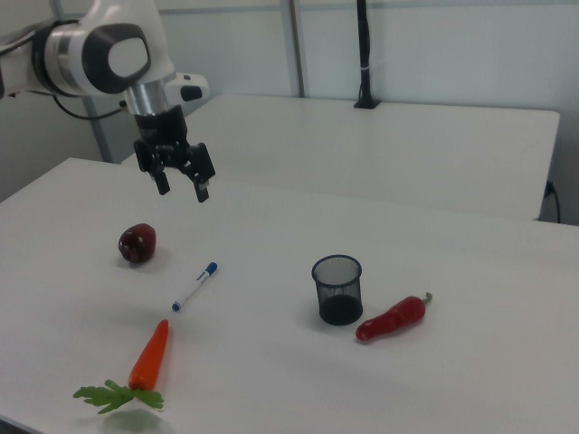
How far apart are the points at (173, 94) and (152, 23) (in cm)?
10.6
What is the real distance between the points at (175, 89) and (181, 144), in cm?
9.2
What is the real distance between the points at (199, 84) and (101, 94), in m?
0.157
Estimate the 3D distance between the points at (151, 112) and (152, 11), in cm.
14.9
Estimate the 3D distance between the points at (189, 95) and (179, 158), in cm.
10.9
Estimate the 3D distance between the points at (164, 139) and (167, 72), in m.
0.105
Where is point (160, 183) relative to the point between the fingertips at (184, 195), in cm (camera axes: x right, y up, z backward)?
-4.3, 2.1, -0.7
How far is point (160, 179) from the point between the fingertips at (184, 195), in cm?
5.2
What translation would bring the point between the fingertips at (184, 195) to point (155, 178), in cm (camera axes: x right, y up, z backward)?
-5.1, 3.0, 0.0
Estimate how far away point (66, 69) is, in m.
0.732
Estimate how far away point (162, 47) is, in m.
0.819
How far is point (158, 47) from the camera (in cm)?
81.2
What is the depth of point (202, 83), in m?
0.853
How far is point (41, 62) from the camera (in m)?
0.751
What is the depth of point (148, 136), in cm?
87.4
